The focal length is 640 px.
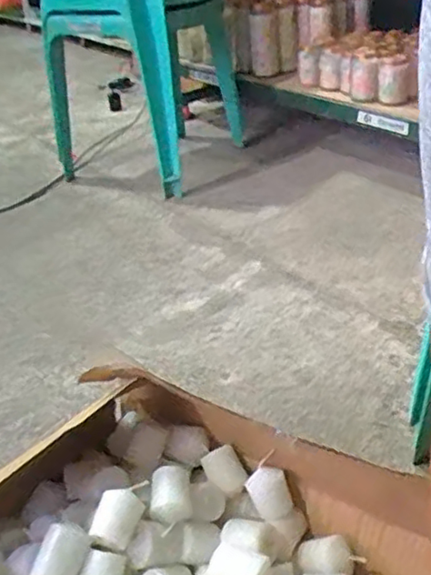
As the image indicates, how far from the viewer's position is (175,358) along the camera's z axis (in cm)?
103.2

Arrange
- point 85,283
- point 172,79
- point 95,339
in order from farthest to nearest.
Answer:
point 172,79 > point 85,283 > point 95,339

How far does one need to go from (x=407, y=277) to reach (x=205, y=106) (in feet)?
4.580

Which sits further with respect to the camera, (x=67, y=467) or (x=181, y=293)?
(x=181, y=293)

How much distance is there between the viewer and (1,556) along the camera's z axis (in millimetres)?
572

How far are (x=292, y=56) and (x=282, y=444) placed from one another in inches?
55.30

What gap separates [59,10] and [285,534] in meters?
1.499

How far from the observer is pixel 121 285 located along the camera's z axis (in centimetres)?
128.7

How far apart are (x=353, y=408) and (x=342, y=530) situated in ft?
0.971

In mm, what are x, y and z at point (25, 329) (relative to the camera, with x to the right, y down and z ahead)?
(-344, 77, 1185)

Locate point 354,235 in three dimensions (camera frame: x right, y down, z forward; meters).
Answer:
(0.290, -0.109, 1.312)

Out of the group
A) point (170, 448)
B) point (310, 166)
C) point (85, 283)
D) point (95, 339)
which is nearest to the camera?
point (170, 448)

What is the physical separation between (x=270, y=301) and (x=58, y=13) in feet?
3.369

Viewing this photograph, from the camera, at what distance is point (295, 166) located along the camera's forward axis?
1694 mm

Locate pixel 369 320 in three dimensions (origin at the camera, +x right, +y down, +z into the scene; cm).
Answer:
(25.5, 5.5, 104.0)

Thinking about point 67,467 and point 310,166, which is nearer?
point 67,467

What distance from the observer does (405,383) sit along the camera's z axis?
2.984 ft

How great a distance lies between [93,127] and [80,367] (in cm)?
131.3

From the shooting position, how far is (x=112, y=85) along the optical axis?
2.559m

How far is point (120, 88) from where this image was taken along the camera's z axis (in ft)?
8.278

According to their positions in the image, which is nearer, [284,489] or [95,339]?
[284,489]

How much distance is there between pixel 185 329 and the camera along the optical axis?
110.3cm

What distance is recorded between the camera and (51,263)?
1448 millimetres
